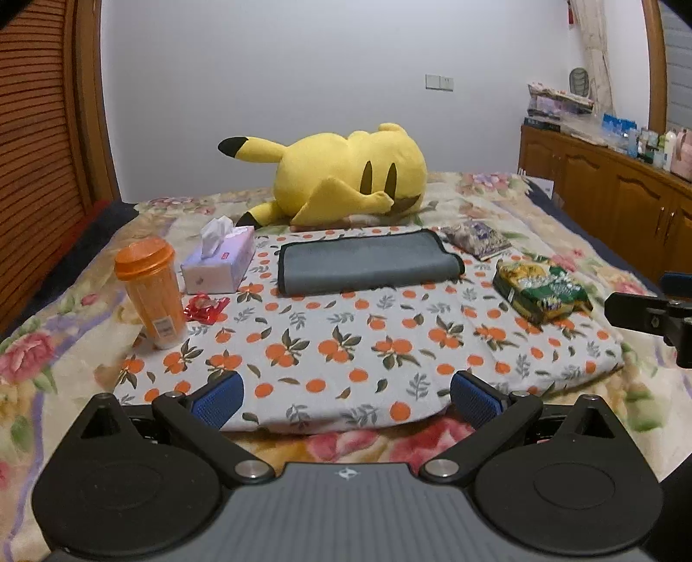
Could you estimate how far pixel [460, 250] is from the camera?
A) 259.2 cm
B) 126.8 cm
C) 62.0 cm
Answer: C)
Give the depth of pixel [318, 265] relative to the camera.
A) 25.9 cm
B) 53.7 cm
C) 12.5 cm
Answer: B)
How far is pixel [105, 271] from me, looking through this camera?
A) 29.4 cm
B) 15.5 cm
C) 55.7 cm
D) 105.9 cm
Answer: C)
